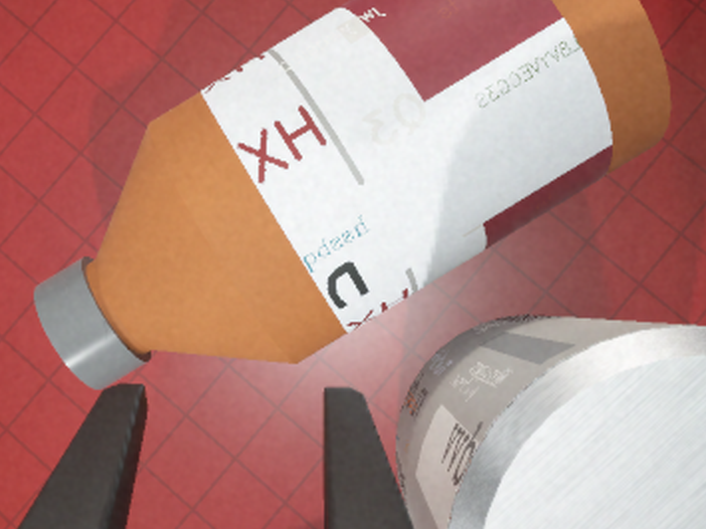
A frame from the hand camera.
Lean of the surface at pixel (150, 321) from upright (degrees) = 45
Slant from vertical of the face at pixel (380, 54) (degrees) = 69
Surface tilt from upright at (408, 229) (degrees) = 50
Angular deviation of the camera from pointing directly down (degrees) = 3
